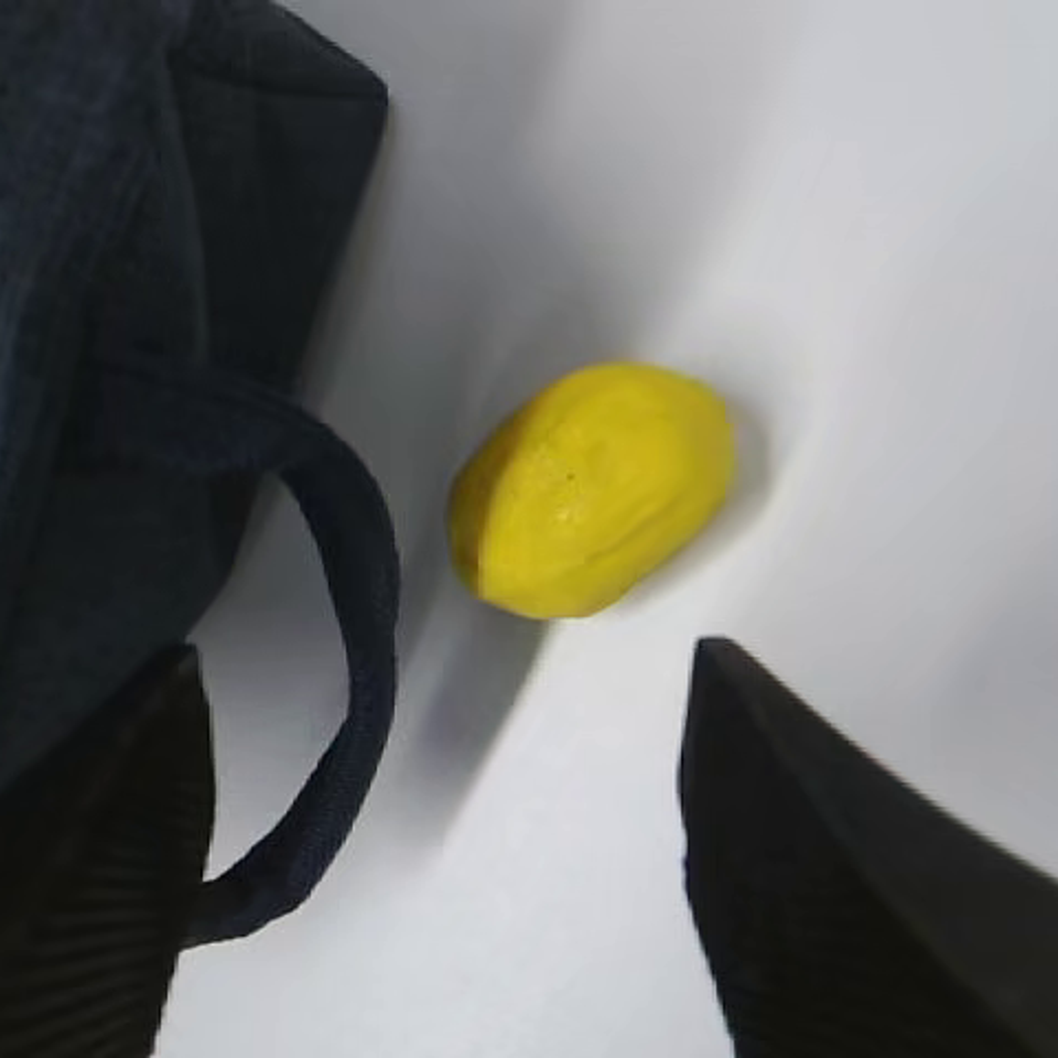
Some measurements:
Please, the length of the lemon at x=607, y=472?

Roughly 2.6 inches

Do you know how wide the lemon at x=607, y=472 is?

Roughly 1.8 inches

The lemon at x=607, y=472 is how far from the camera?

Roughly 8.9 inches

